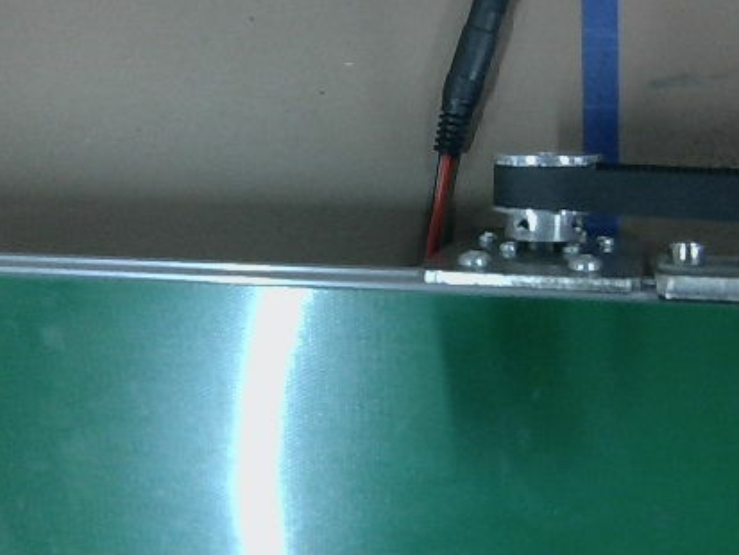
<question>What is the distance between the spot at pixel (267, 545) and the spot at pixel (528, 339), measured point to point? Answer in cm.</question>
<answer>8.4 cm</answer>
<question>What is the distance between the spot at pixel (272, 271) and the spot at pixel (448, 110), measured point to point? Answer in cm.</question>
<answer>7.3 cm</answer>
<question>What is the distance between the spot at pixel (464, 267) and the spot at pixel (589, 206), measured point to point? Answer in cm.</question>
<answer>3.2 cm</answer>
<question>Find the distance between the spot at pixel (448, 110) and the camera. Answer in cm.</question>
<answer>23.1 cm</answer>
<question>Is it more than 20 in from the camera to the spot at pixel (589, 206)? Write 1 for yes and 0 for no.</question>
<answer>0</answer>
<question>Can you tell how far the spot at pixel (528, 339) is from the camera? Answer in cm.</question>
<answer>17.6 cm</answer>
